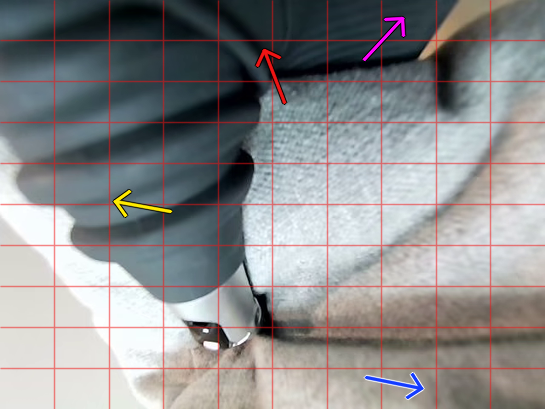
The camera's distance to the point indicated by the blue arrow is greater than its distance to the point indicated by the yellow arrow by 3.7 cm.
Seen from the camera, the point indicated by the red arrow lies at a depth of 6.1 cm.
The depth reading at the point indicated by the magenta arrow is 8.0 cm.
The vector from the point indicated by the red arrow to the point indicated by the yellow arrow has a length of 4.8 cm.
